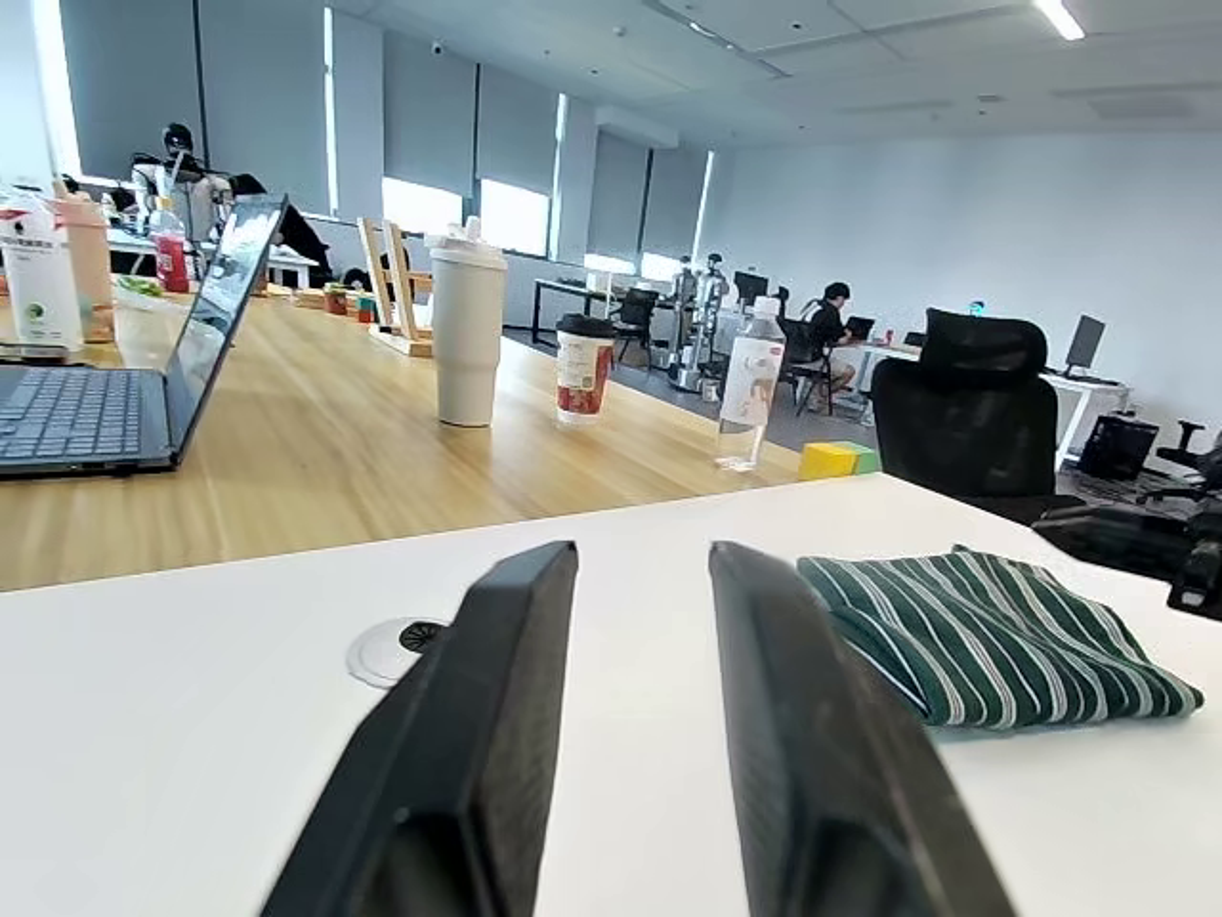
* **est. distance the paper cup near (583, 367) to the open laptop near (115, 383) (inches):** 19.2
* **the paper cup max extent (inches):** 5.2
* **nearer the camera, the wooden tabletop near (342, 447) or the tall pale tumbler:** wooden tabletop
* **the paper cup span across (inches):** 2.7
